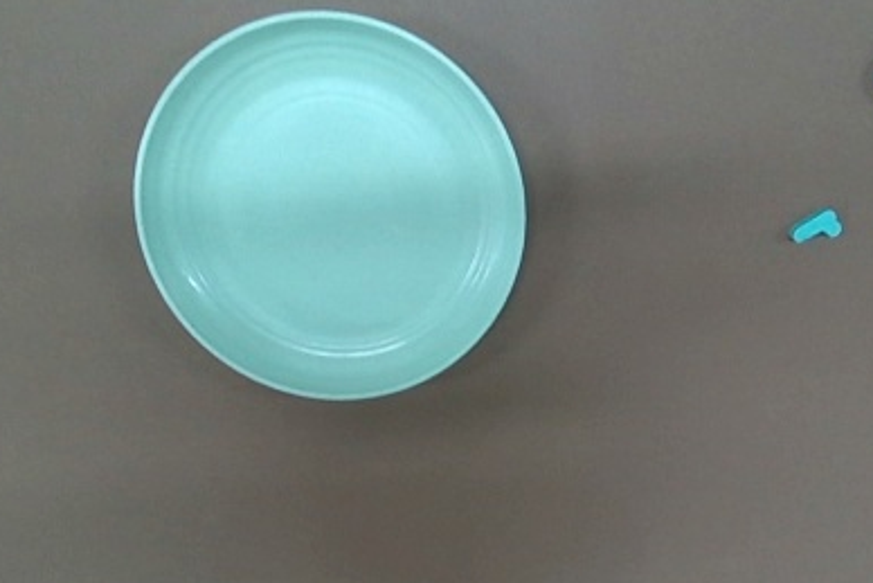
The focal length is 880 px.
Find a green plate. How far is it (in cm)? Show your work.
Position in the image: (331, 194)
Endpoints: (136, 204), (523, 204)
Size in the image = 523 - 136 = 387 px
Physical size ~ 19.6 cm
Depth = focal length * physical size / size in the image = 880 * 19.6 / 387 = 44.6 cm
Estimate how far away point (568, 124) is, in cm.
45.7
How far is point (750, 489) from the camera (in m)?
0.554
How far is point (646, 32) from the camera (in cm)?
43.9
